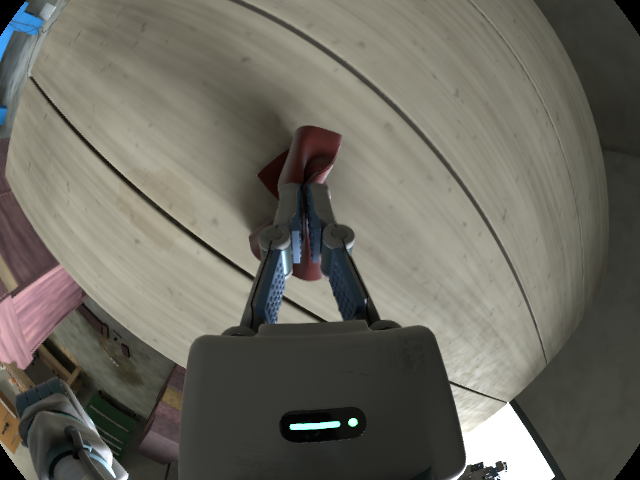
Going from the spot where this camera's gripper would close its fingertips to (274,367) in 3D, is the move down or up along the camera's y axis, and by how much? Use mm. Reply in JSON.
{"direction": "down", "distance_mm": 47}

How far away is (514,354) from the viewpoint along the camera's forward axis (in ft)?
1.075

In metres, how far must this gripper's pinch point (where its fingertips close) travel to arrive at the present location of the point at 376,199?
0.081

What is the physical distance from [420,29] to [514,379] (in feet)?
2.583

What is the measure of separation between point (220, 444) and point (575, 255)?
593 mm

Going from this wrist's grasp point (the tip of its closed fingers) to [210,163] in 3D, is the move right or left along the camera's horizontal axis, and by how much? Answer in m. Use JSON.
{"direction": "left", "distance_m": 0.081}

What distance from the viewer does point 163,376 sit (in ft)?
4.508

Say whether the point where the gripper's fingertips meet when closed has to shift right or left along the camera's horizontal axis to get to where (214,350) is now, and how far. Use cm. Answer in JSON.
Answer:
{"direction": "left", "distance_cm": 1.8}

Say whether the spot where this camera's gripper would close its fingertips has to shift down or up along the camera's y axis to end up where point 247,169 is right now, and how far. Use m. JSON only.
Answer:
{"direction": "up", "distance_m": 0.040}

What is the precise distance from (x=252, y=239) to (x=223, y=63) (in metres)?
0.152

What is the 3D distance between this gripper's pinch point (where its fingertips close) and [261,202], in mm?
63

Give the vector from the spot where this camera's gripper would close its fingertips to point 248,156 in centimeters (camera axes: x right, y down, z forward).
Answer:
(-4.8, -5.0, 3.3)

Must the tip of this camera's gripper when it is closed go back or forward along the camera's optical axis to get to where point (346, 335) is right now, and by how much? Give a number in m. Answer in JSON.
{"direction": "back", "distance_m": 0.078}

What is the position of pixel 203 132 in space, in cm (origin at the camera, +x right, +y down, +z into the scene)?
(-9.6, -8.9, 15.7)

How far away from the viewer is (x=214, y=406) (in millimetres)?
39

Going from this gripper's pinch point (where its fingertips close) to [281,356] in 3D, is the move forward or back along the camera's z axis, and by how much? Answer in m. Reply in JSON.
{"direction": "back", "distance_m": 0.085}

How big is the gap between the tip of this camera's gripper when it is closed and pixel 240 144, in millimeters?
86

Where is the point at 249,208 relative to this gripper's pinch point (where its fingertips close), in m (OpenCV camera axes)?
(-0.050, -0.010, 0.048)

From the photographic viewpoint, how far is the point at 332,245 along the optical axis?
0.326ft

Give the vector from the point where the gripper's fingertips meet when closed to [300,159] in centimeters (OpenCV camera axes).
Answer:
(-0.3, -3.4, 0.1)
